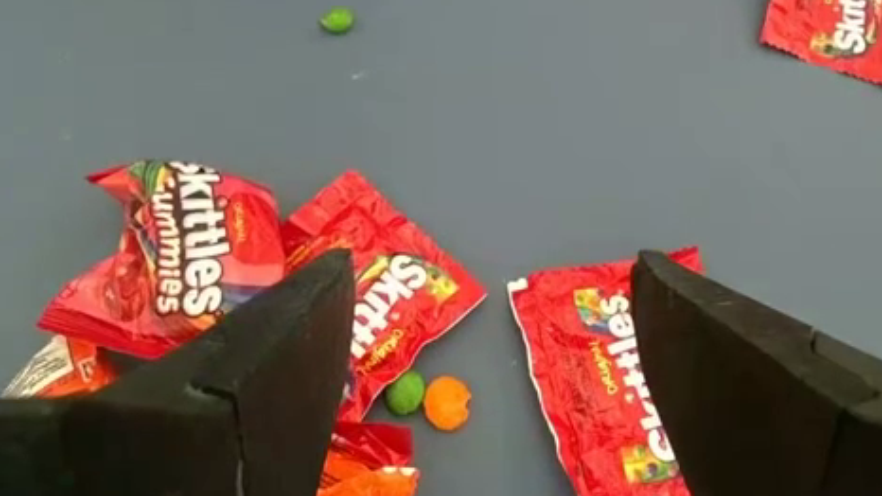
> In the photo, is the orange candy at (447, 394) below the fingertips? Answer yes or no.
Yes
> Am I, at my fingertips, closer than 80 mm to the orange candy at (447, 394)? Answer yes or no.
No
